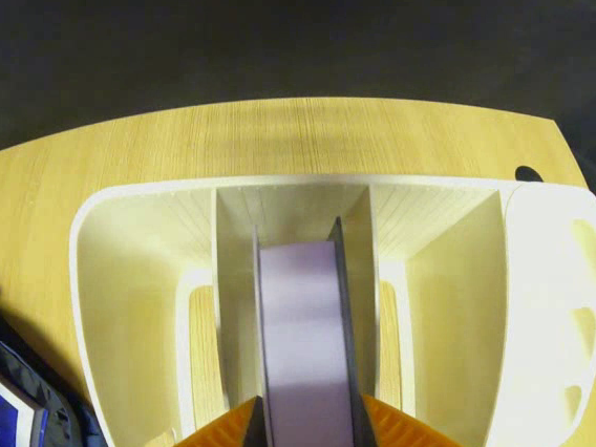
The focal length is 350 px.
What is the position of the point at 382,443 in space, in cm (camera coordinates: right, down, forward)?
(3.1, 8.7, 9.1)

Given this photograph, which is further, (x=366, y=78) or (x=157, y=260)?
(x=366, y=78)

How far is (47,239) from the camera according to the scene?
327 mm

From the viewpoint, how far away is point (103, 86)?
0.317m

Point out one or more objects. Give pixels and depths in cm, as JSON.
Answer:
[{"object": "book", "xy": [309, 397], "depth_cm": 13.0}]

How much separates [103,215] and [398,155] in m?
0.321

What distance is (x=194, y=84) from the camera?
0.348 meters

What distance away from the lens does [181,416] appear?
10.81 inches

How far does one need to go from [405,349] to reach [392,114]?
0.320 meters

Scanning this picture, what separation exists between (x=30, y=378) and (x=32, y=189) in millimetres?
282

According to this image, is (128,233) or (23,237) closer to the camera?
(128,233)

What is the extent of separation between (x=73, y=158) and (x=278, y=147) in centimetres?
27.7

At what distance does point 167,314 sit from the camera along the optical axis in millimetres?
297

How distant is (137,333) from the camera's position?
24.0 centimetres

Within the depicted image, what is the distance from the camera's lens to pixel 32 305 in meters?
0.296

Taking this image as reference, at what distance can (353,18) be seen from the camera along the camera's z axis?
245mm

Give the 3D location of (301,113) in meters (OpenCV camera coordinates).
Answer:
(0.005, -0.156, 0.398)

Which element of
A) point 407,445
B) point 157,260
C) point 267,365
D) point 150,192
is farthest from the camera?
point 157,260
